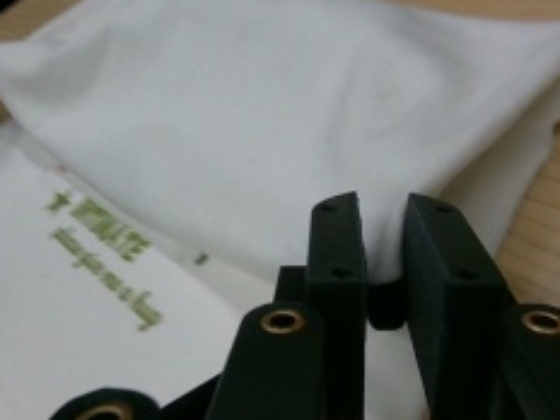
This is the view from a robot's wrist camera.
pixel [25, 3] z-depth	59.1 cm
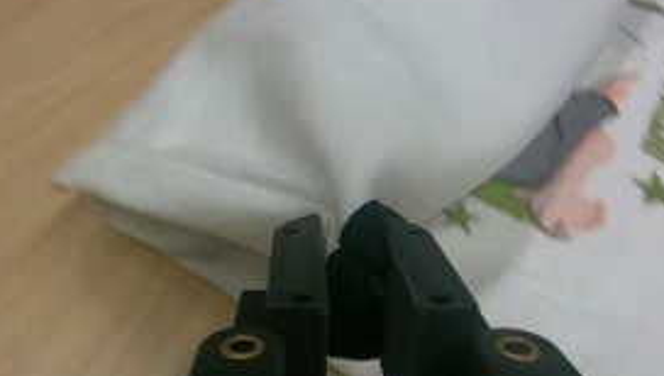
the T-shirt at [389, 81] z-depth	14.5 cm
